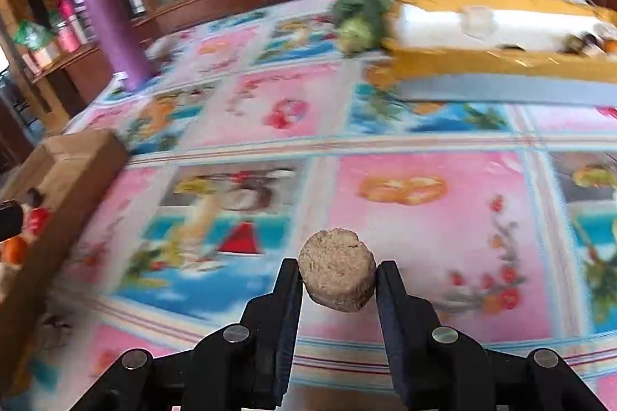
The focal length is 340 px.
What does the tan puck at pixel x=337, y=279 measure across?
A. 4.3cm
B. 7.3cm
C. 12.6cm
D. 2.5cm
D
